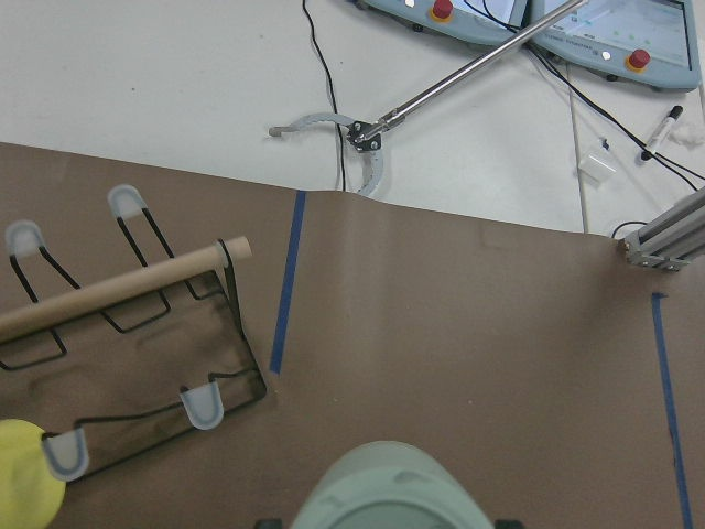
- line length the spot at pixel (210, 121) to the spot at pixel (153, 272) (centimeters): 44
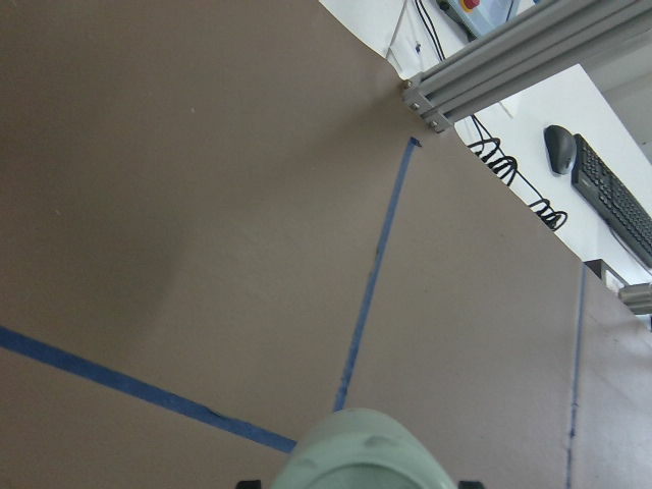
- line length the spot at pixel (168, 294) to the spot at pixel (179, 161) (centimeters): 10
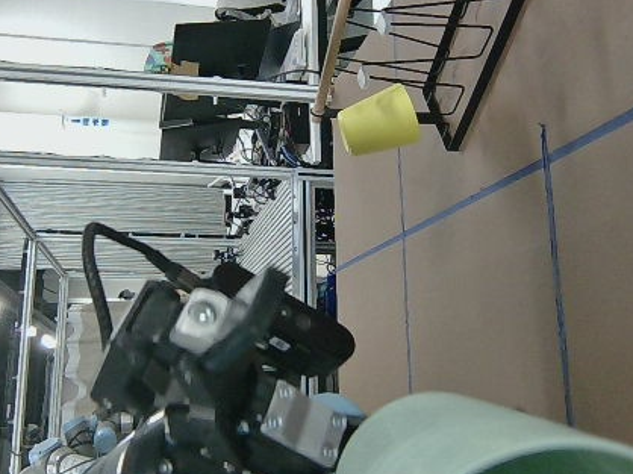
- line length the spot at pixel (509, 427) to the spot at pixel (548, 411) (centimeters): 51
